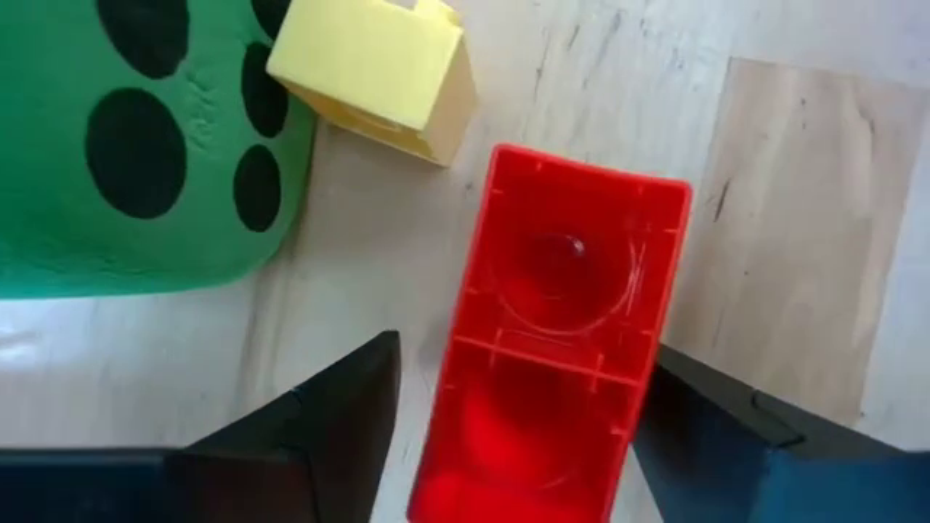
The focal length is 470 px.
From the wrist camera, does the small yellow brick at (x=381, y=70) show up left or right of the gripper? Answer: Left, that's it.
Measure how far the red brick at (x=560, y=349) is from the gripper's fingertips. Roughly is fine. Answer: That's about 1 inch.
